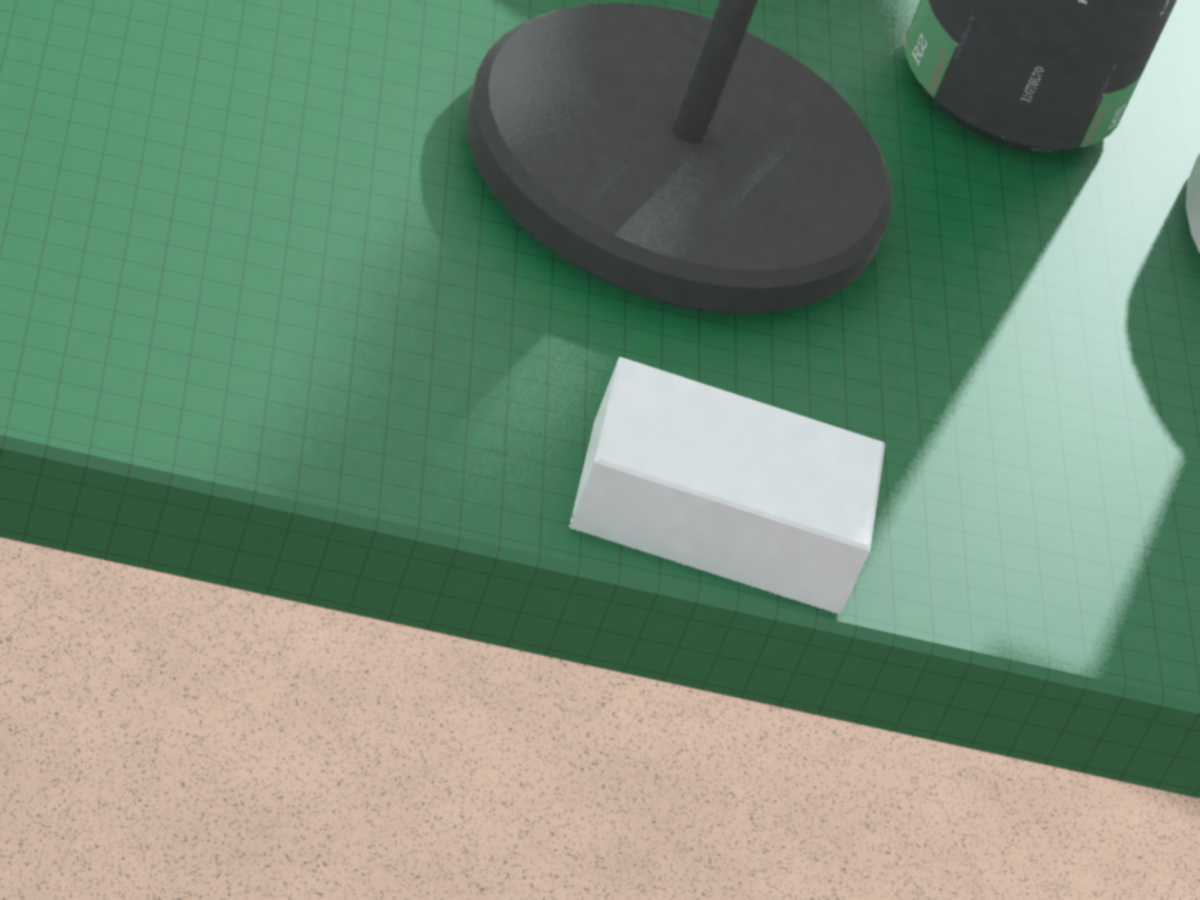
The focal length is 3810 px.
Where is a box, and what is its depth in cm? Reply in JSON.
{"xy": [729, 486], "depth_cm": 84.2}
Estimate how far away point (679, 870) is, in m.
2.103
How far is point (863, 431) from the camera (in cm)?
90.4
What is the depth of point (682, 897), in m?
2.088
